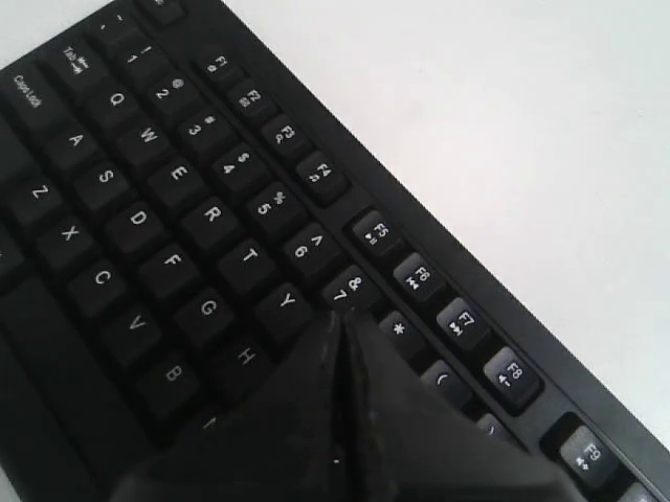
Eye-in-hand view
* **the point at 174,409 depth from viewpoint:** 5.8 in.
* **distance from camera to the point at 171,339:** 6.1 in.
* **the point at 531,15 depth value:** 9.1 in.
